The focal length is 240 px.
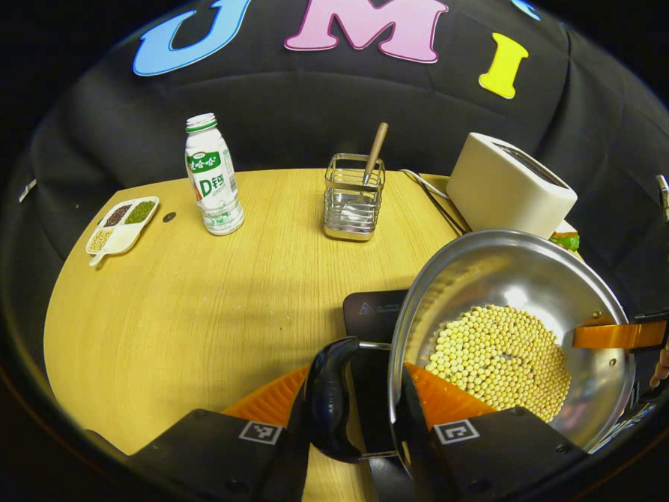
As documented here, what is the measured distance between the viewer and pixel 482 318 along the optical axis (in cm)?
19.6

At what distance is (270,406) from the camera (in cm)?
8.4

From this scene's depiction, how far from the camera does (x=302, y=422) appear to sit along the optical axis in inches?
2.90

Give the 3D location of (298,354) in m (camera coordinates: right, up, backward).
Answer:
(-0.039, -0.119, -0.222)

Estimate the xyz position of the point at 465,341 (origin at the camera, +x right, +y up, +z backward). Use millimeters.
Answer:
(117, -93, -180)

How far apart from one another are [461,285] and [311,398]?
168mm

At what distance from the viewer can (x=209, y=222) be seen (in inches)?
12.82

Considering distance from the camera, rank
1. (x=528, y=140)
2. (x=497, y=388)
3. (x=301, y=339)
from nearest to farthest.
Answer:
(x=497, y=388) < (x=301, y=339) < (x=528, y=140)

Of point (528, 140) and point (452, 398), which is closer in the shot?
point (452, 398)

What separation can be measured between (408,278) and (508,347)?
0.159 m

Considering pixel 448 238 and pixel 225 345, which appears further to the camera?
pixel 448 238

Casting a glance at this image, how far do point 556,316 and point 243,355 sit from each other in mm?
359

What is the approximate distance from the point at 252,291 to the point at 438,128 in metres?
0.611

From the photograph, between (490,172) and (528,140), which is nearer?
(490,172)

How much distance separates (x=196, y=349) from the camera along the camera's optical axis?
215mm

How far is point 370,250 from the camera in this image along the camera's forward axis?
33.0 cm

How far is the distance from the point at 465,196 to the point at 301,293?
32.8cm

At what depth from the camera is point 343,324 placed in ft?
0.816

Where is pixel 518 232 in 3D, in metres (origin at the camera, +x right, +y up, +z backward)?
(0.175, 0.022, -0.180)

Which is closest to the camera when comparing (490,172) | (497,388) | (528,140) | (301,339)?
(497,388)

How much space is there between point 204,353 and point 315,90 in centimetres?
60.3

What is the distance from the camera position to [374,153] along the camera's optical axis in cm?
31.8

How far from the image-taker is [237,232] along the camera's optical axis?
354 mm
